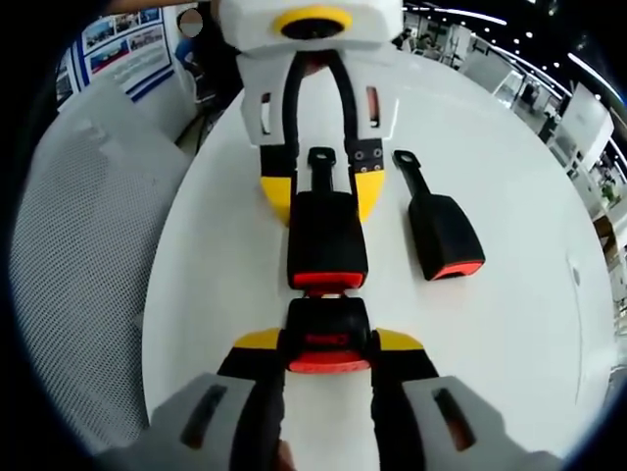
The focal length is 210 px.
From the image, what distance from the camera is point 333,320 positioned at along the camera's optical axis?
111 millimetres

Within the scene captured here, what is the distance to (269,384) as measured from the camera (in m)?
0.062

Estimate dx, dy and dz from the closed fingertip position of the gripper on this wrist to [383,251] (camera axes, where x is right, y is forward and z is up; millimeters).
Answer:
(45, 33, 52)

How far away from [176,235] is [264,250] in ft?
0.306

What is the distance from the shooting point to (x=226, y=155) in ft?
0.711

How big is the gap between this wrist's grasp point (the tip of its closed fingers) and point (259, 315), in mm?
48

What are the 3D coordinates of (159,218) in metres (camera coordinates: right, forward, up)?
(-0.184, 0.182, 0.024)

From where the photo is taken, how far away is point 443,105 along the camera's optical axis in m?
0.338

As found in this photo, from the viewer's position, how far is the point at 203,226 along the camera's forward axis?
0.168m

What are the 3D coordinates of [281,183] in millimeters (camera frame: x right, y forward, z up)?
(-27, 136, 39)

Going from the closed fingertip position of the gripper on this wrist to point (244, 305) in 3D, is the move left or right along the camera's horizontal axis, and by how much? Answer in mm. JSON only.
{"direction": "left", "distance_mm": 59}

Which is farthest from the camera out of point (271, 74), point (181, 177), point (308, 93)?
point (308, 93)

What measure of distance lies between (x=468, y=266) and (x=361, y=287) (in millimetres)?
85

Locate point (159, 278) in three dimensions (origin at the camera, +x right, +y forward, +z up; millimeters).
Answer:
(-145, 142, -34)

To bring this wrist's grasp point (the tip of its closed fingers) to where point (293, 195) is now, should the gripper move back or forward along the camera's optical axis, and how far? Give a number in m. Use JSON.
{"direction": "forward", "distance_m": 0.025}

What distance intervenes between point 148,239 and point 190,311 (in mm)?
109

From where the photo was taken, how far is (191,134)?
1.558m

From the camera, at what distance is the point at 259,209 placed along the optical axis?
177mm

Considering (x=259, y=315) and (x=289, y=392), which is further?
(x=259, y=315)

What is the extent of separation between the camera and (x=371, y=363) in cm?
9.4

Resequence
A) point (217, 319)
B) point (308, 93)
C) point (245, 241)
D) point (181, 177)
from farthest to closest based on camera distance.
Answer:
1. point (308, 93)
2. point (181, 177)
3. point (245, 241)
4. point (217, 319)

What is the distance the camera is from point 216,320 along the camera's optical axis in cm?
12.9

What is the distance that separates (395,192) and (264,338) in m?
0.168

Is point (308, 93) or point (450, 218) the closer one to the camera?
point (450, 218)

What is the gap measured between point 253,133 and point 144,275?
182mm

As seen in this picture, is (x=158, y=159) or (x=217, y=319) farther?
(x=158, y=159)
